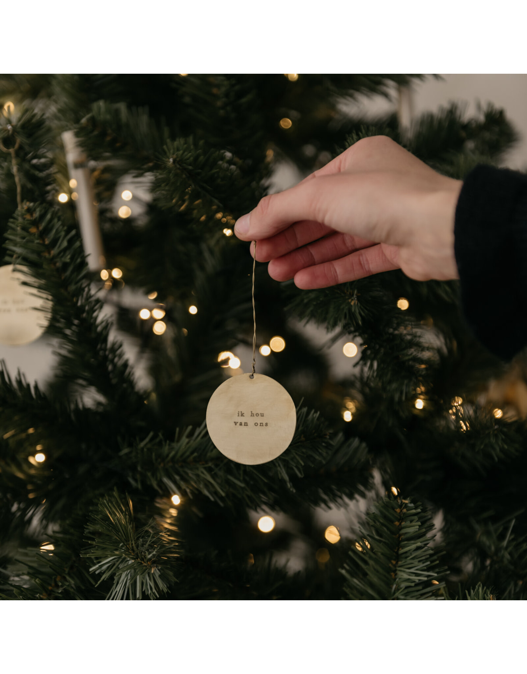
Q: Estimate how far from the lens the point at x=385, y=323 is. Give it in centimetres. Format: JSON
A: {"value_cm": 33.7}
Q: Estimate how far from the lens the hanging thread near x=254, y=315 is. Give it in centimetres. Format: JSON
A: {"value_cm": 33.0}
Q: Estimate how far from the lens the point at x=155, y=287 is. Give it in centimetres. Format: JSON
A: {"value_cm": 43.2}
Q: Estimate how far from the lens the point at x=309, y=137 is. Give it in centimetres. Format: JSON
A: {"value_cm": 42.6}
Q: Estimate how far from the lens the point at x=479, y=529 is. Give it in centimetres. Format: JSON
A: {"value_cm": 34.2}
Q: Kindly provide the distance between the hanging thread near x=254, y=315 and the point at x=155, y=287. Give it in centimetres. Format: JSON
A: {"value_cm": 13.7}
